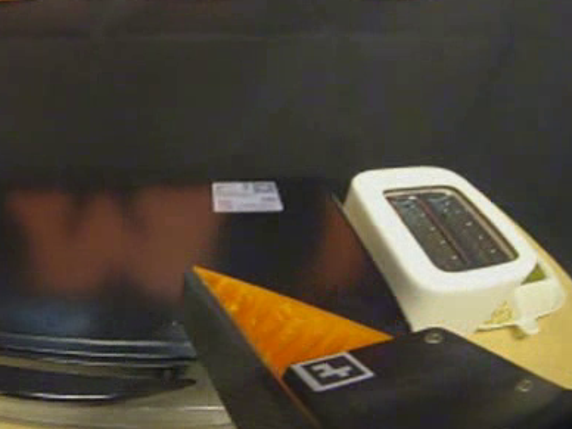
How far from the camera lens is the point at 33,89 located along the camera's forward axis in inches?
24.17

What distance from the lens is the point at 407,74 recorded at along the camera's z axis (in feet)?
2.359

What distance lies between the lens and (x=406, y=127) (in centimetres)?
76.8

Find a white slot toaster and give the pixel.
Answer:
[448,243]

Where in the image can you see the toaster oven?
[58, 273]

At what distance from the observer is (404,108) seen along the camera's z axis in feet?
2.456

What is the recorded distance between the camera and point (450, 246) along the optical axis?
16.78 inches
